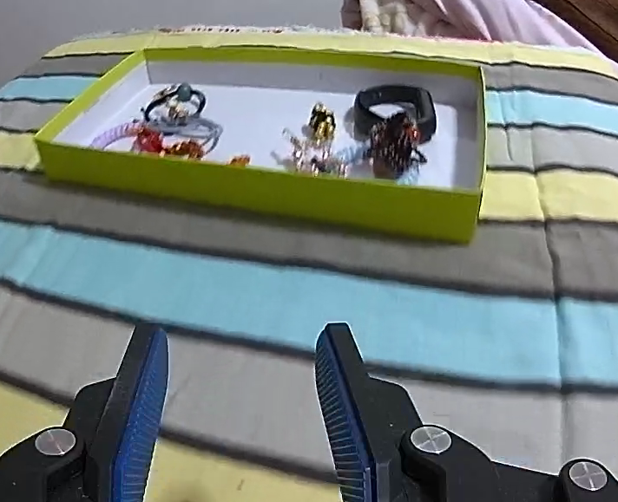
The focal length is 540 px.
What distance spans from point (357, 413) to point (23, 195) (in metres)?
0.32

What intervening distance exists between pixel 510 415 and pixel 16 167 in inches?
14.27

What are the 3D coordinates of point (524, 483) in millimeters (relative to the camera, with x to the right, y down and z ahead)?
(37, 39, 79)

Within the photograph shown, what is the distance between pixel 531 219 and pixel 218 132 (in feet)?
0.70

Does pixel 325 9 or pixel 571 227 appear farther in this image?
pixel 325 9

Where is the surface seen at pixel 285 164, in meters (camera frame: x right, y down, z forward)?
(-0.015, -0.054, 0.329)

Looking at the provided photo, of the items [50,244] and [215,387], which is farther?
[50,244]

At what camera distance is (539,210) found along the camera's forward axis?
287 mm

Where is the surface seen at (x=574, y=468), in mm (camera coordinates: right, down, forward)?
(44, 36, 75)

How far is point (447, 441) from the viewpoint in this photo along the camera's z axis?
0.08 meters

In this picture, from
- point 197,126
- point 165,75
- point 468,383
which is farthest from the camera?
point 165,75

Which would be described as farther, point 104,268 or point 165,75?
point 165,75

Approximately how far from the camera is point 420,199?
10.26 inches

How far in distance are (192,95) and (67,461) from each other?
36.9 centimetres

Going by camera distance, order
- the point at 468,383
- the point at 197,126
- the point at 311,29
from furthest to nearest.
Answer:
the point at 311,29 → the point at 197,126 → the point at 468,383

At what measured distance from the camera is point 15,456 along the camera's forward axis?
0.233ft

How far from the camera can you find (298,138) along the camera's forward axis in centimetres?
34.8

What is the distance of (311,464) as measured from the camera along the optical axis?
7.61 inches

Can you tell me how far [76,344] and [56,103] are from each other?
11.13 inches

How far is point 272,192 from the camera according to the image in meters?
0.28

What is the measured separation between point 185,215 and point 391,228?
0.384ft

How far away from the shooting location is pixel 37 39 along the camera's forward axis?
1200 millimetres

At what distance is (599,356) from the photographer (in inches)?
8.41
